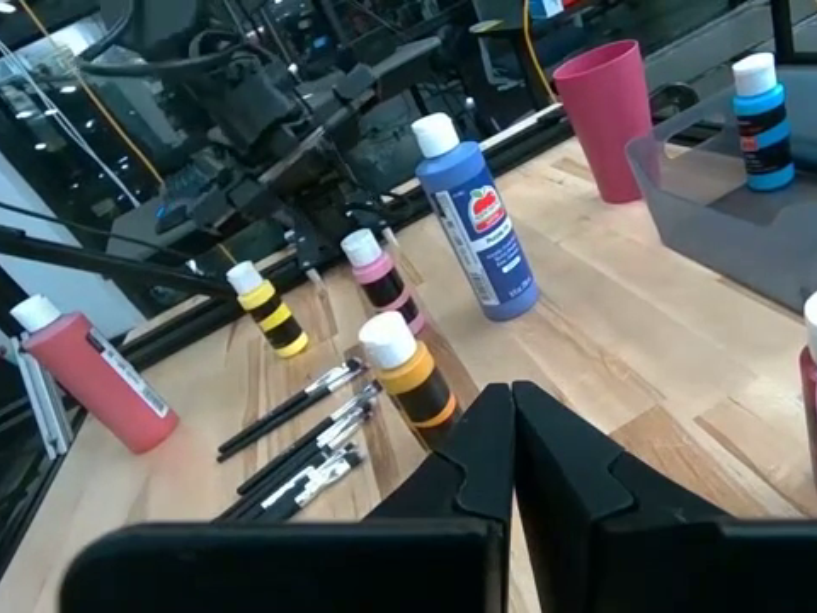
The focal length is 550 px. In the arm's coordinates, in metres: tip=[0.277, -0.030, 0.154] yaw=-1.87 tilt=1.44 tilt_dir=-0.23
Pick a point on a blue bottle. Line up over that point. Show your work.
Blue bottle: at (451, 171)
Spot straight below the gripper: below the image
Gap right in the image ≈ -0.035 m
Gap up in the image ≈ 0.296 m
Image right, in the arm's axes = (cos(yaw), sin(yaw)) = (cos(-1.87), sin(-1.87)) = (-0.295, -0.956)
Image up, in the arm's axes = (-sin(yaw), cos(yaw)) = (0.956, -0.295)
Move = gap right * image right + gap up * image up = -0.035 * (-0.295, -0.956) + 0.296 * (0.956, -0.295) = (0.293, -0.054) m
Goal = tip + move = (0.277, -0.030) + (0.293, -0.054) = (0.570, -0.084) m
Length of the move = sqrt(0.293^2 + (-0.054)^2) = 0.298 m
Already lined up (within 0.02 m)? 0.298 >= 0.02, so no
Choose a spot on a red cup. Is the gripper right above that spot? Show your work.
Red cup: at (599, 77)
Spot straight below the gripper: below the image
Gap right in the image ≈ 0.095 m
Gap up in the image ≈ 0.410 m
Image right, in the arm's axes = (cos(yaw), sin(yaw)) = (cos(-1.87), sin(-1.87)) = (-0.295, -0.956)
Image up, in the arm's axes = (-sin(yaw), cos(yaw)) = (0.956, -0.295)
Move = gap right * image right + gap up * image up = 0.095 * (-0.295, -0.956) + 0.410 * (0.956, -0.295) = (0.364, -0.212) m
Goal = tip + move = (0.277, -0.030) + (0.364, -0.212) = (0.641, -0.242) m
Length of the move = sqrt(0.364^2 + (-0.212)^2) = 0.421 m
Lined up (within 0.02 m)? 0.421 >= 0.02, so no
